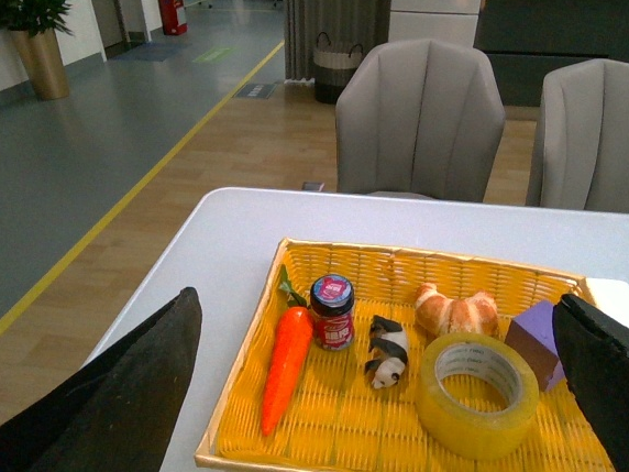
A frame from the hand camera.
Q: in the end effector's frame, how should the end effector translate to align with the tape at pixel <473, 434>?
right by 11.3 cm, then down by 28.4 cm
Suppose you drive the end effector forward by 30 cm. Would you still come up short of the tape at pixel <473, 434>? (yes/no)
no
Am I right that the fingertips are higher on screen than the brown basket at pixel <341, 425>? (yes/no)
yes
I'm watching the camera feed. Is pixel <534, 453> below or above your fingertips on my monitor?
below
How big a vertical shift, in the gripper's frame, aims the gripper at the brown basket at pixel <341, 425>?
down by 31.9 cm
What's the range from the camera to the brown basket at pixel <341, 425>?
~42.3 cm
